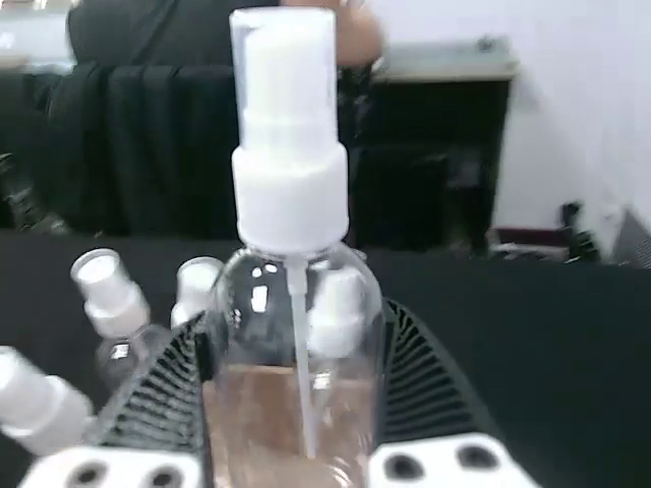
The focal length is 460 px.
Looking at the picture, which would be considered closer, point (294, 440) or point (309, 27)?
point (309, 27)

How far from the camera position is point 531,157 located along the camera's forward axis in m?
1.750

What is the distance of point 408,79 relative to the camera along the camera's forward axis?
1.653 meters

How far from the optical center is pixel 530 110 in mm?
1687

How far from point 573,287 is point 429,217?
1.364 metres

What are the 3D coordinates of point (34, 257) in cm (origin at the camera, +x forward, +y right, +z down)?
(48.7, -30.1, 2.0)

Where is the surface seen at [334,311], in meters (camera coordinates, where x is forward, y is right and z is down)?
(0.105, 0.003, 0.017)

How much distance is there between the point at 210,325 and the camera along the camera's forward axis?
0.114 metres

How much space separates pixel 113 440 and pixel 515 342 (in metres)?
0.323

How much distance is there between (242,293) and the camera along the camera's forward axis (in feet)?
0.350

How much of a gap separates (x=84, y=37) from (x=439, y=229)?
4.619 feet

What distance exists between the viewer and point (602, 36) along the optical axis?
1.448 metres

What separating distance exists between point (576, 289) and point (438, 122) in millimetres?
1440

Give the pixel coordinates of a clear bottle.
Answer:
[292, 266]

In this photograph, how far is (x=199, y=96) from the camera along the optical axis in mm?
551

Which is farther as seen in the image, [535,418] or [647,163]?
[647,163]

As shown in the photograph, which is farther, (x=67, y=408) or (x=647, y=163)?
(x=647, y=163)

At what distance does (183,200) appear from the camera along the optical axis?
2.026 ft
